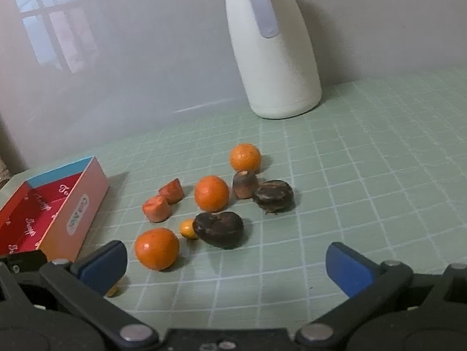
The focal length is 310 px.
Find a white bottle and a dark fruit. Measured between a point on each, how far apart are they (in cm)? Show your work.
White bottle: pixel (272, 48), depth ≈ 41.8 cm
Dark fruit: pixel (222, 229), depth ≈ 26.7 cm
Offset across the image ≈ 24.0 cm
Depth offset = 41.8 - 26.7 = 15.1 cm
Straight-line distance = √(offset across the image² + depth offset²) = √(24.0² + 15.1²) = 28.4 cm
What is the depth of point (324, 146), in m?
0.38
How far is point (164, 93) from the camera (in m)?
0.61
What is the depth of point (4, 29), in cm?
56.1
